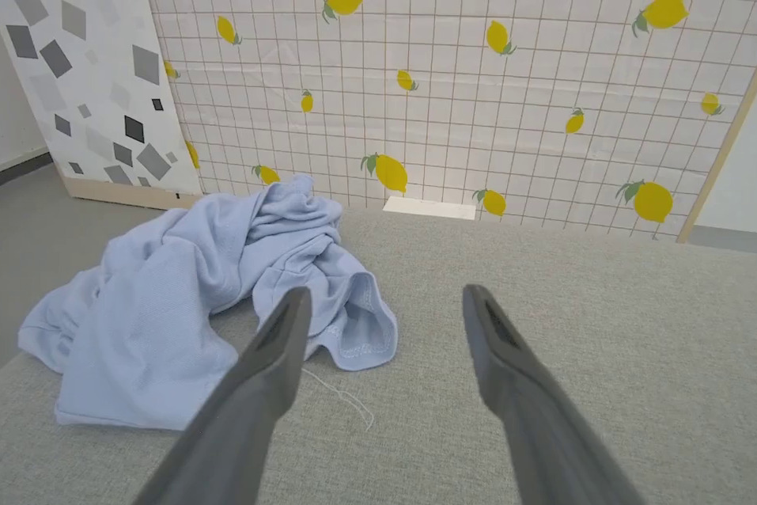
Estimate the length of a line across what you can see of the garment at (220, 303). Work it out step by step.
True size ≈ 24.2 cm
Endpoints: (42, 362), (358, 259)
Size in pixels = sqrt((358 - 42)^2 + (362 - 259)^2) = 332 px
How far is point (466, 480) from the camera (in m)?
0.20
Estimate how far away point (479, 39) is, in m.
0.74
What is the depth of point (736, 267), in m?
0.36
